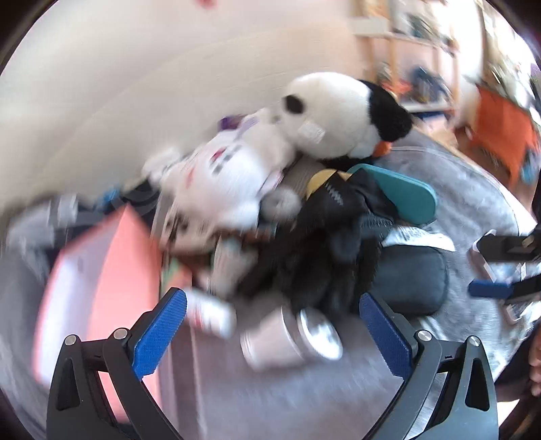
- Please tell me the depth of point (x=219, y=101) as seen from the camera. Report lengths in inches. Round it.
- 24 inches.
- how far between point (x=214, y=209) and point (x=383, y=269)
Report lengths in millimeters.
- 234 millimeters.
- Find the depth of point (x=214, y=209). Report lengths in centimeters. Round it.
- 29 centimeters.
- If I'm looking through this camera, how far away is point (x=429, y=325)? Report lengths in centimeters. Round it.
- 18 centimeters.
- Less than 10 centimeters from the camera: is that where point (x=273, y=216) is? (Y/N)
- N.
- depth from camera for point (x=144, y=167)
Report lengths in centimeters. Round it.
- 63 centimeters.
